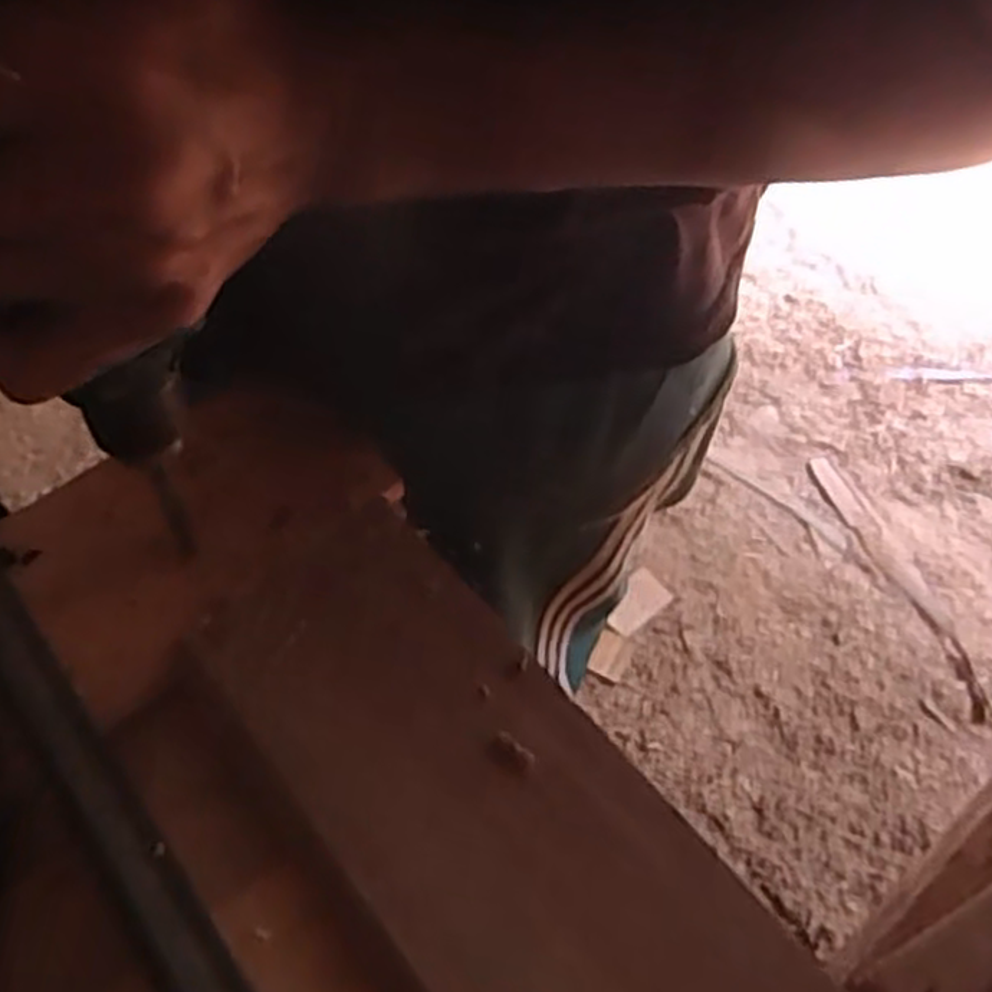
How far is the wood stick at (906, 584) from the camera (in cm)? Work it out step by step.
Opposite edges: (816, 456), (990, 715)
Actual size: about 39.4 cm
Apparent size = sqrt((990 - 816)^2 + (715 - 456)^2) = 312 px
Focal length: about 1000 px
Depth = focal length * actual size / apparent size = 1000 * 39.4 / 312 = 126.3 cm
